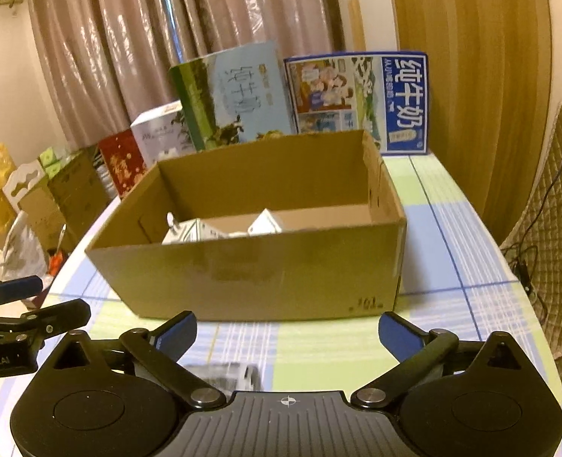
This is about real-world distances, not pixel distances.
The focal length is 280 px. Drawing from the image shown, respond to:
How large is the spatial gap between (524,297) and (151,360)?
1.271 feet

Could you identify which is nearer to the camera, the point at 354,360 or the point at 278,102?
the point at 354,360

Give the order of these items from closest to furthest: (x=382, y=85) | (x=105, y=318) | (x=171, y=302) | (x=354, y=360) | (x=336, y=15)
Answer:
1. (x=354, y=360)
2. (x=171, y=302)
3. (x=105, y=318)
4. (x=382, y=85)
5. (x=336, y=15)

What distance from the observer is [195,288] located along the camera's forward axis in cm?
27.9

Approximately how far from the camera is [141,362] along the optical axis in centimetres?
6.5

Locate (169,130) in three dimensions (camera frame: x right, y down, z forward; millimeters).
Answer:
(-234, -208, 537)

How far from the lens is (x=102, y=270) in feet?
0.932

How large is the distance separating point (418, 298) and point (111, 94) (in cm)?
174.4

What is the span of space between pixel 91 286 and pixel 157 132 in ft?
1.113

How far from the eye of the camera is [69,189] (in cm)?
102.5

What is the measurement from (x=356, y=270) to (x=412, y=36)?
22.40 inches

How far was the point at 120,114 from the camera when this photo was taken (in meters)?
1.372

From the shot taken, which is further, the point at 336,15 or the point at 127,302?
the point at 336,15

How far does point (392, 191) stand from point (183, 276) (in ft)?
0.702

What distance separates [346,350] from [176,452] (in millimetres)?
259

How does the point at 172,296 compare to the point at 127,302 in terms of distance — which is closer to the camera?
the point at 172,296

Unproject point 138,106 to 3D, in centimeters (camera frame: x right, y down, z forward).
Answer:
(-82.6, -71.4, 138.0)

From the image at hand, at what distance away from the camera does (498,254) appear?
0.307 metres

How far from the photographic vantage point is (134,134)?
54.2 centimetres

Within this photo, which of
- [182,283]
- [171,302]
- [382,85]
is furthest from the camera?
[382,85]

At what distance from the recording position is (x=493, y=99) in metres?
0.523

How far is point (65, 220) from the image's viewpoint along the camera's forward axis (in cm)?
97.7

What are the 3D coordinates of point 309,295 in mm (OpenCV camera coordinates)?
(28, 64, 269)
